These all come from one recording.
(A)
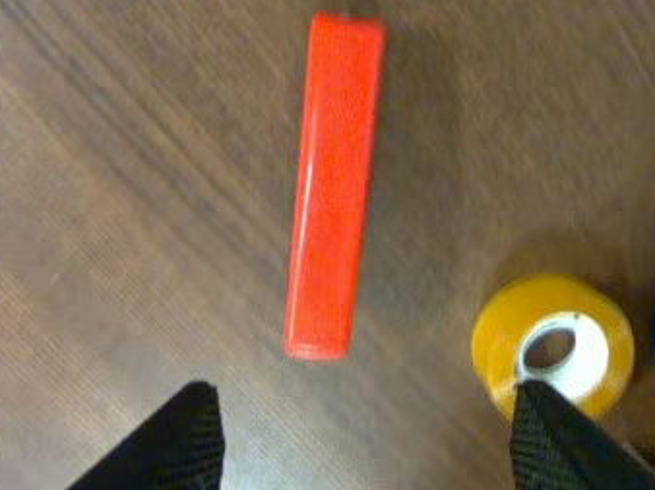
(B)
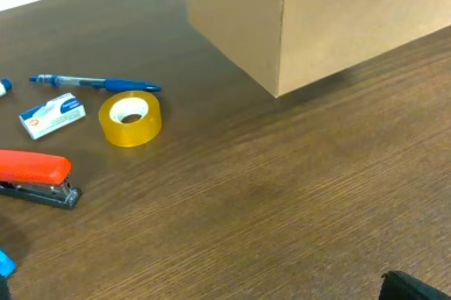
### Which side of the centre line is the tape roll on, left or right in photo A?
Right

